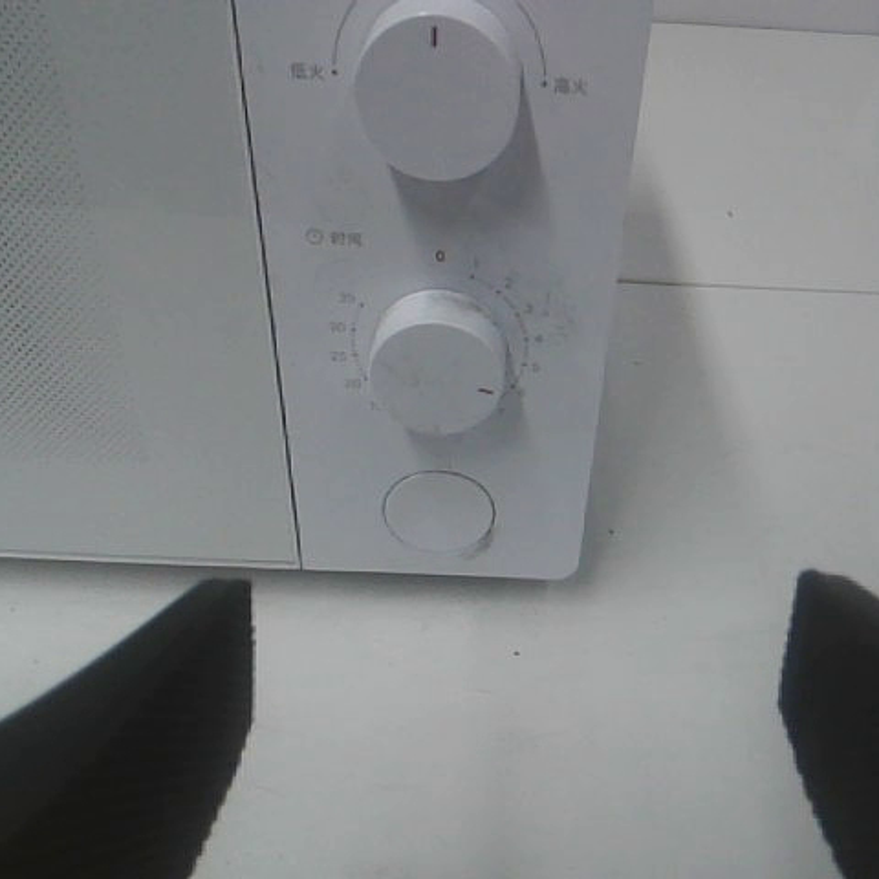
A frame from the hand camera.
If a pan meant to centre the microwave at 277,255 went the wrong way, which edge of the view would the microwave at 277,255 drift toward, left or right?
left
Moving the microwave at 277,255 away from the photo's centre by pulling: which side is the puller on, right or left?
left
